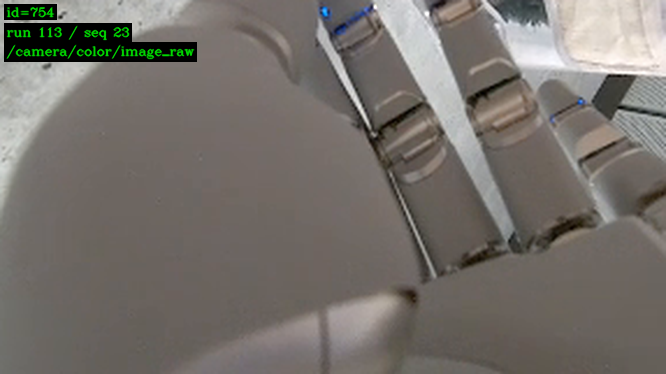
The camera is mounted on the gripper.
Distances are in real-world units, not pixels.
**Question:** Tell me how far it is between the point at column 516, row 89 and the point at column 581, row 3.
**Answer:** 50.8 centimeters

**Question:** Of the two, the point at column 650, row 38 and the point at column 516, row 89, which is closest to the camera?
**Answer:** The point at column 516, row 89

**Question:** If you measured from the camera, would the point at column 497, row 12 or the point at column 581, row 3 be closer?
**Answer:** The point at column 581, row 3

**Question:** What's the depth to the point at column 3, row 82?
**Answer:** 61.5 centimeters

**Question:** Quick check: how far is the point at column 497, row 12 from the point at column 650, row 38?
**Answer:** 21.2 centimeters

